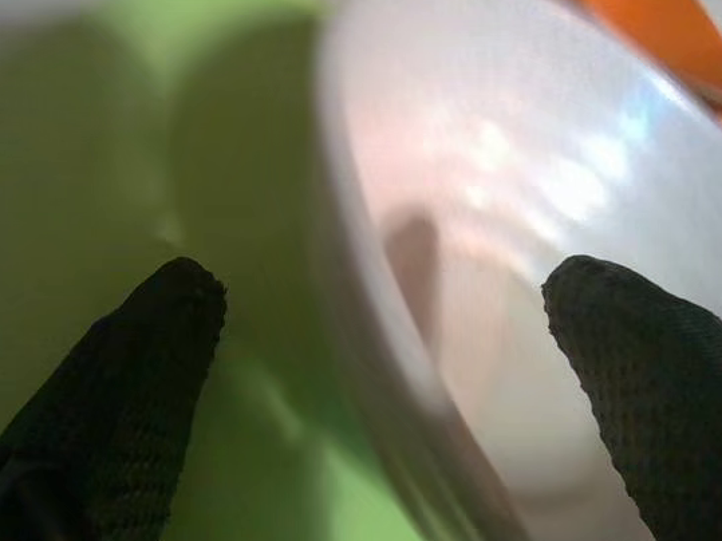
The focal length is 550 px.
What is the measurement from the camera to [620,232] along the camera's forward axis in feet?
0.521

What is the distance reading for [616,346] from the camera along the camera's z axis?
8.4 cm

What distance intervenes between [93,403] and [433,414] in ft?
0.133

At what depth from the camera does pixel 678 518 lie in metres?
0.072

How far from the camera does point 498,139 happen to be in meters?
0.150

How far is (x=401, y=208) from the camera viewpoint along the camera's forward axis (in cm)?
14.0

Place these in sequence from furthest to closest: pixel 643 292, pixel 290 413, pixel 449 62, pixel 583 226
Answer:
1. pixel 583 226
2. pixel 449 62
3. pixel 290 413
4. pixel 643 292

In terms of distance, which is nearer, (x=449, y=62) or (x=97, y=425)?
(x=97, y=425)

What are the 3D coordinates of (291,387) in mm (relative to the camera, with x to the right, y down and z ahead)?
(-14, 24, 109)

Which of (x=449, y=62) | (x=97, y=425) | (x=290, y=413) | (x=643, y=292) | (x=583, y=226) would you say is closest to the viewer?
(x=97, y=425)

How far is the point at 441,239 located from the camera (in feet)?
0.490

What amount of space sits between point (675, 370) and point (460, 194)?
8.7cm

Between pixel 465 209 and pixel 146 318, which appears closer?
pixel 146 318

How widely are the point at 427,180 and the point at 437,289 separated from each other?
0.030 m

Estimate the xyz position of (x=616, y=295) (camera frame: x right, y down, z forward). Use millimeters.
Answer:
(41, 4, 86)

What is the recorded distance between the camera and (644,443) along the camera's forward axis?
3.08 inches

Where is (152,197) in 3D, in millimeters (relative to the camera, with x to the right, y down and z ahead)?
(-46, -16, 115)

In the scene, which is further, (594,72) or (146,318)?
(594,72)

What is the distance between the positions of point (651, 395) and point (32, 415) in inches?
3.16

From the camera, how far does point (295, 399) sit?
108 millimetres

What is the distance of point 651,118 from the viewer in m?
0.153

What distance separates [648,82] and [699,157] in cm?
2.7
